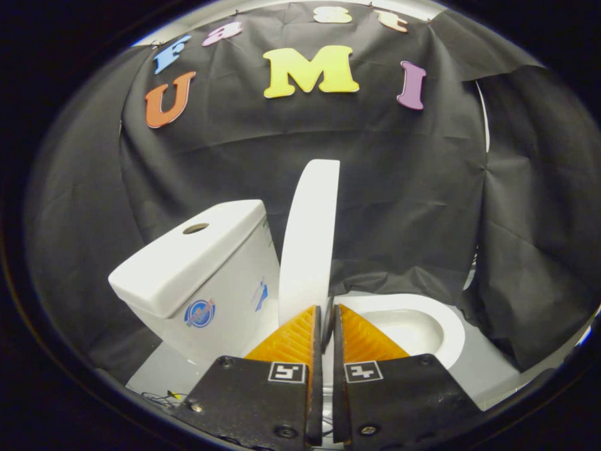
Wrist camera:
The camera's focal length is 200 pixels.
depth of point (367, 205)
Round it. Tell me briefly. Maybe 97 cm.
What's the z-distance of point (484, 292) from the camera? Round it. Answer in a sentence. That's 70 cm.
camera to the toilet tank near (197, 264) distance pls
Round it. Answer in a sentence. It's 22 cm away.
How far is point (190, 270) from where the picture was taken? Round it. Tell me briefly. Approximately 20 cm.
